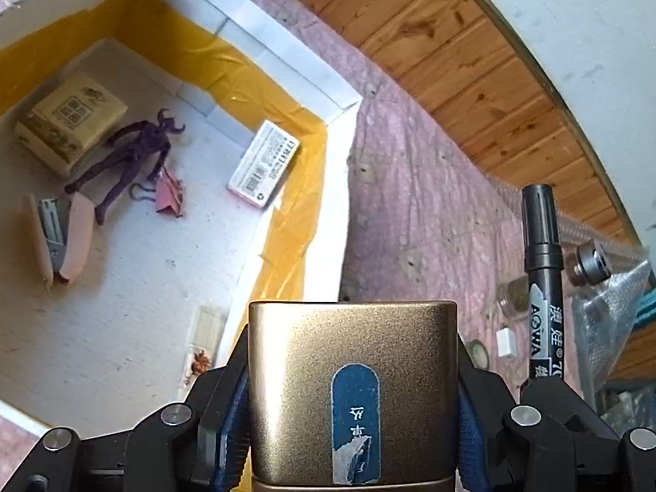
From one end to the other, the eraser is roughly 2.7 inches.
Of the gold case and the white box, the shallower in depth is the gold case.
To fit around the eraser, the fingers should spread 1.6 inches.
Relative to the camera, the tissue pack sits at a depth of 9.4 inches.
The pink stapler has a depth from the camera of 8.2 inches.
